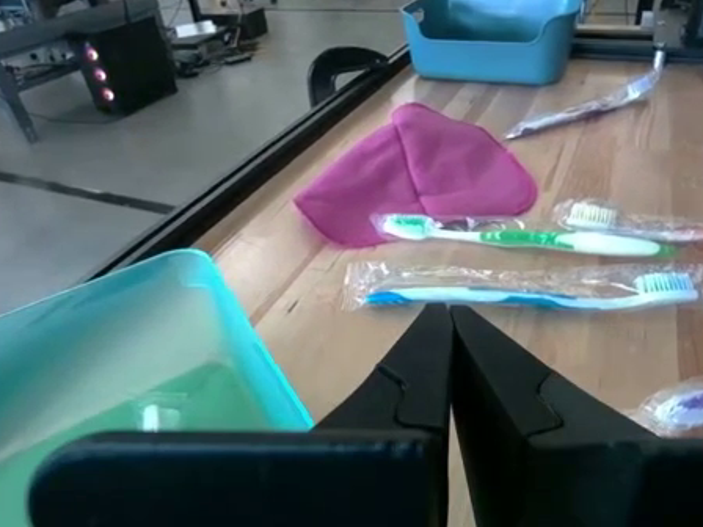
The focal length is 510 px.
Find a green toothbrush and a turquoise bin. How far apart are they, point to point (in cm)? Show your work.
Green toothbrush: at (416, 228), depth ≈ 34.9 cm
Turquoise bin: at (517, 49), depth ≈ 56.6 cm
Gap across the image ≈ 24.0 cm
Depth gap = 56.6 − 34.9 = 21.7 cm
Total distance = √(gap across the image² + depth gap²) = √(24.0² + 21.7²) = 32.4 cm
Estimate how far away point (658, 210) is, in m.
0.362
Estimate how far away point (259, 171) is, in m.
0.442
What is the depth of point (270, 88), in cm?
358.6
